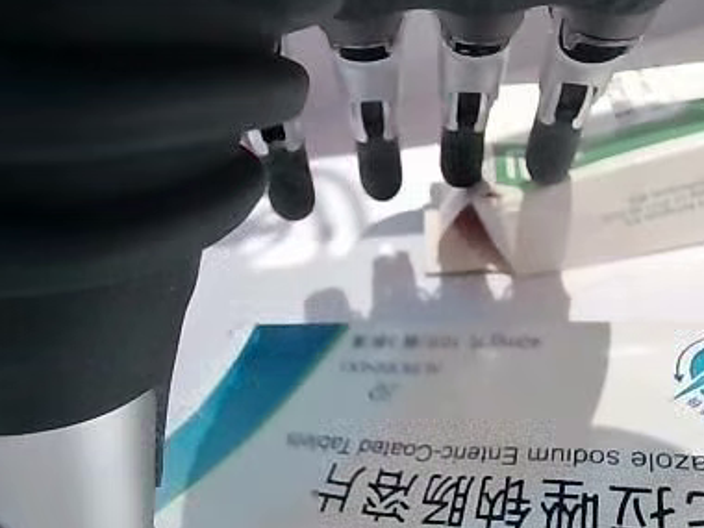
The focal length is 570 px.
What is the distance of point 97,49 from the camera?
0.160 feet

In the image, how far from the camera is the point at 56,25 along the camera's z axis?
0.047 m

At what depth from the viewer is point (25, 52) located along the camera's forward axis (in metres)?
0.047

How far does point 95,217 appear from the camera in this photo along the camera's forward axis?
0.055m

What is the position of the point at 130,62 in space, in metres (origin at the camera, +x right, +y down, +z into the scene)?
(-0.018, -0.016, 0.050)

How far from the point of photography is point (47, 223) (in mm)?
53

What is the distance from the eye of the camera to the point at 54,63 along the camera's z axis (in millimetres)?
48

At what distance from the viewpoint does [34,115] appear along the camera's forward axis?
48mm

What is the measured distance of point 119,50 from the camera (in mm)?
50

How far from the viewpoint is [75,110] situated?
0.049 m
